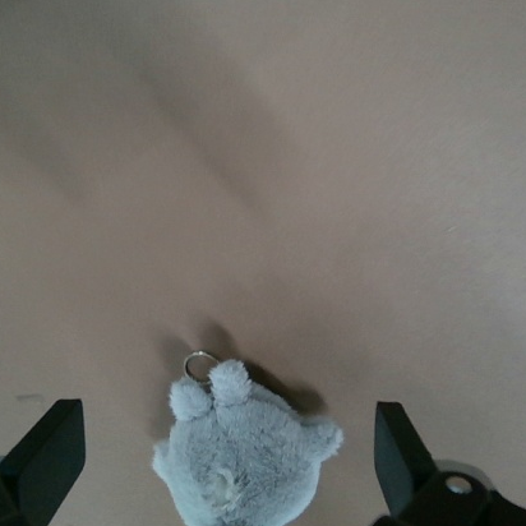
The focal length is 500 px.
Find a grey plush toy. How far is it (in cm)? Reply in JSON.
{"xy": [240, 457], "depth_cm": 27.1}
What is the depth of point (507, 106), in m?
0.246
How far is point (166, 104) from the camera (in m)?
0.261
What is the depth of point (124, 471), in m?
0.352
